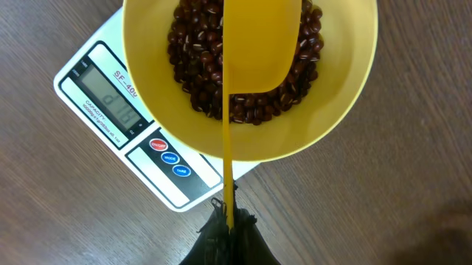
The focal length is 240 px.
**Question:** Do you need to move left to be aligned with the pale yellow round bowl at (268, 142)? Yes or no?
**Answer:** No.

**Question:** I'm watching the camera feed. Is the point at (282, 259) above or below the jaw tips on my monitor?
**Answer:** Below.

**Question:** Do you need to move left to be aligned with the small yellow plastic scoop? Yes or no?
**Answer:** No.

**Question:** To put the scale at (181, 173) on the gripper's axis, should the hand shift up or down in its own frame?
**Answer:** Down.

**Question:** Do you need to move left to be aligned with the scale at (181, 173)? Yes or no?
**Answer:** Yes.

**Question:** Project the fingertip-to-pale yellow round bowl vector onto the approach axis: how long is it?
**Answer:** About 56 mm.

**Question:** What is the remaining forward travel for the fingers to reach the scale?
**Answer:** About 98 mm.

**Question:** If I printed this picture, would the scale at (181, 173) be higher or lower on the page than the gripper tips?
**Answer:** Higher.

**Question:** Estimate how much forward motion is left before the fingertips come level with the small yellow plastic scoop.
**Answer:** About 76 mm.

